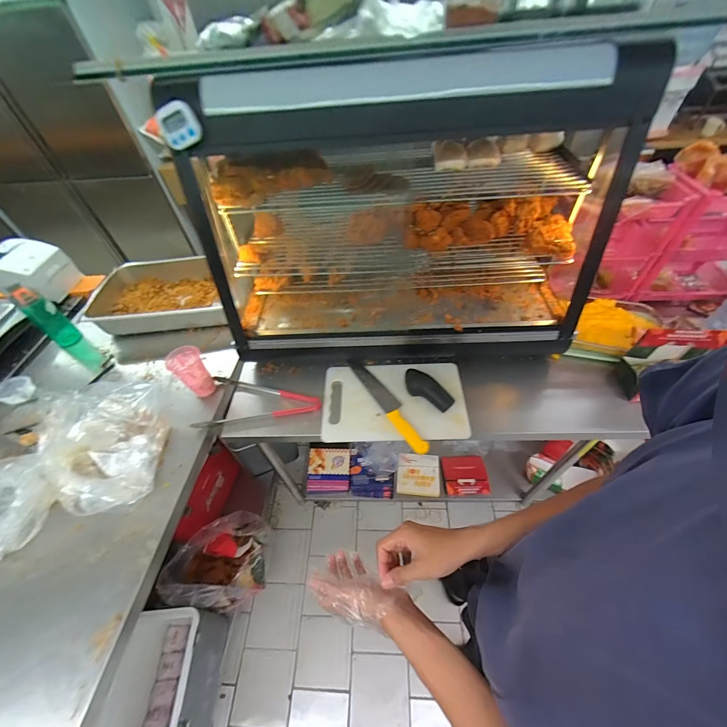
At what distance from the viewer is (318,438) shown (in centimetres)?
84.2

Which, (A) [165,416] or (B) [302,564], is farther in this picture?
(B) [302,564]

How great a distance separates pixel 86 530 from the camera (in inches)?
29.18

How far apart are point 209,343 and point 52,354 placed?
522 mm

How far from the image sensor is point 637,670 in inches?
7.21

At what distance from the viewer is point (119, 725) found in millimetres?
923

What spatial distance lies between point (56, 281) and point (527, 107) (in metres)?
1.745

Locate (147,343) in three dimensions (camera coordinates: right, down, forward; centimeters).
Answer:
(-77.6, -7.1, 116.3)

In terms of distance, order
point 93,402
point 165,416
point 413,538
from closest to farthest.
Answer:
point 413,538 < point 93,402 < point 165,416

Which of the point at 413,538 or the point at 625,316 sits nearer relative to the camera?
the point at 413,538

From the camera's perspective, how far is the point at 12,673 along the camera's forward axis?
0.590 meters

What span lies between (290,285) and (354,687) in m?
1.426

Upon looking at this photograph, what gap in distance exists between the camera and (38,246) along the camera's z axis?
1.271m

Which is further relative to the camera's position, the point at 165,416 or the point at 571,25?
the point at 165,416

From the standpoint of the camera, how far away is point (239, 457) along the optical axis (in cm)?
141.4

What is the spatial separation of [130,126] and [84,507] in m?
2.455

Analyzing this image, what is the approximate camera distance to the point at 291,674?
47.32 inches

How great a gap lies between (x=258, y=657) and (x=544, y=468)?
133.4 cm

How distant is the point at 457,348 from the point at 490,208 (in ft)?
1.203

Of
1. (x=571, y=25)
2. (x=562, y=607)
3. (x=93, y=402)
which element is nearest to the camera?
(x=562, y=607)

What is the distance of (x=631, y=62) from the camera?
1.782 ft

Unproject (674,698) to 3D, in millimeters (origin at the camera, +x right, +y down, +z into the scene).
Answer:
(156, 168, 162)

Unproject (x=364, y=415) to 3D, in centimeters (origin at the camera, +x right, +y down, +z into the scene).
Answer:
(0.3, 13.6, 84.9)
